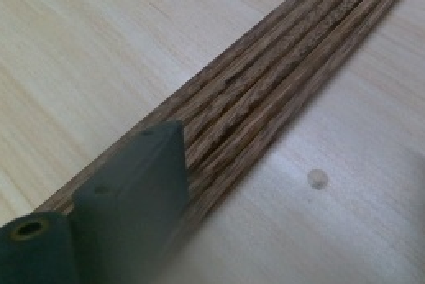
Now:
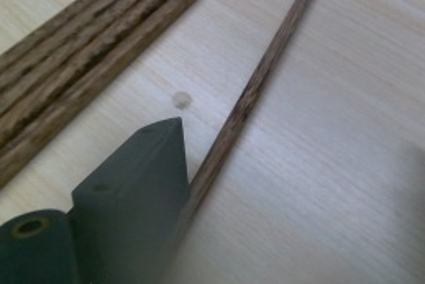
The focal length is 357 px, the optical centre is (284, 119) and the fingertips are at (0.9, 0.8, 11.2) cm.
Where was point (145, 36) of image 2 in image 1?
[275, 105]
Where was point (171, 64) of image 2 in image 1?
[305, 138]
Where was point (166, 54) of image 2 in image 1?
[302, 130]
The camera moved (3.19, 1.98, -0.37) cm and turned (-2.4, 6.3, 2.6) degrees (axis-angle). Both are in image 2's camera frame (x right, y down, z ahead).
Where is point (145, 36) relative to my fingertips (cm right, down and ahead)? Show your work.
In image 1: (275, 105)
Lens distortion: small
Corrected for the turn = (275, 105) rotated by (2.4, -6.3, -2.6) degrees = (234, 91)
Parallax in x = 234 - 145 = 89 px
Pixels from centre = 234 - 284 = -50 px
Depth = (focal length × move right - pixels from centre × move ahead) / parallax = (357 × 3.19 - (-50) × (-0.37)) / 89 = (1138.83 - 18.5) / 89 = 1120.33 / 89 = 12.6 cm
Right of the camera = (x - centre x) × depth / focal length = (145 - 284) × 12.6 / 357 = -4.9 cm
Down from the camera = (y - centre y) × depth / focal length = (36 - 119) × 12.6 / 357 = -2.9 cm
From the fingertips = (right, down, depth) - fingertips = (-4.9, -2.9, 12.6) - (0.9, 0.8, 11.2) = (-5.8, -3.7, 1.4) cm
Is that point where the fingertips would close? no
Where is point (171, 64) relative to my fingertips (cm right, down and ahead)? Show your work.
In image 1: (305, 138)
Lens distortion: small
Corrected for the turn = (305, 138) rotated by (2.4, -6.3, -2.6) degrees = (266, 123)
Parallax in x = 266 - 171 = 95 px
Pixels from centre = 266 - 284 = -18 px
Depth = (focal length × move right - pixels from centre × move ahead) / parallax = (357 × 3.19 - (-18) × (-0.37)) / 95 = (1138.83 - 6.66) / 95 = 1132.17 / 95 = 11.9 cm
Right of the camera = (x - centre x) × depth / focal length = (171 - 284) × 11.9 / 357 = -3.8 cm
Down from the camera = (y - centre y) × depth / focal length = (64 - 119) × 11.9 / 357 = -1.8 cm
From the fingertips = (right, down, depth) - fingertips = (-3.8, -1.8, 11.9) - (0.9, 0.8, 11.2) = (-4.7, -2.6, 0.7) cm
Is that point where the fingertips would close? no
